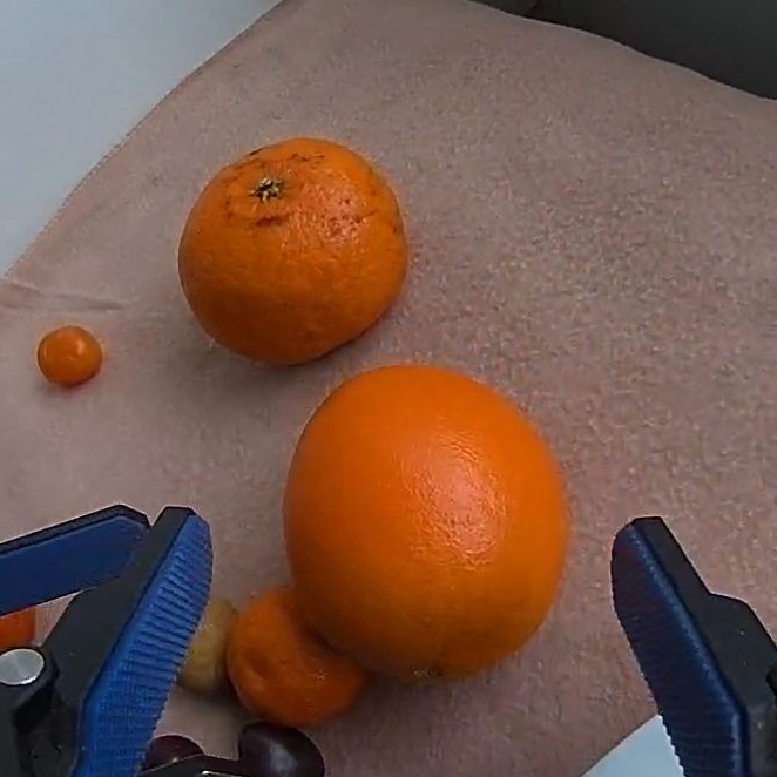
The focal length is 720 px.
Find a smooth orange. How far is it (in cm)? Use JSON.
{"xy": [427, 522], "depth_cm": 13.6}
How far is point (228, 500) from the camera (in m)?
0.220
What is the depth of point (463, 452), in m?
0.144
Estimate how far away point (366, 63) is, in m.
0.303
